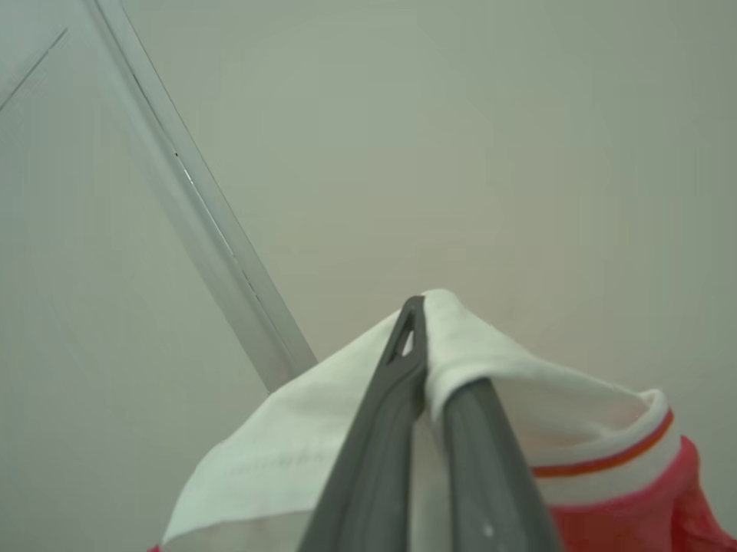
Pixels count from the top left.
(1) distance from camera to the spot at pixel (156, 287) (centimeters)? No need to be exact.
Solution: 54
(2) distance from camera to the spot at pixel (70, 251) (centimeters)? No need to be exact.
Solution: 58
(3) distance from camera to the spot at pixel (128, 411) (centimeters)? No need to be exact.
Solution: 60
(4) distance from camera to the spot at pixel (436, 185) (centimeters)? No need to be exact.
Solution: 39
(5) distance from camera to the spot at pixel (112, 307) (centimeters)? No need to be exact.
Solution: 57
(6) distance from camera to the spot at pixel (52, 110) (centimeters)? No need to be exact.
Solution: 55
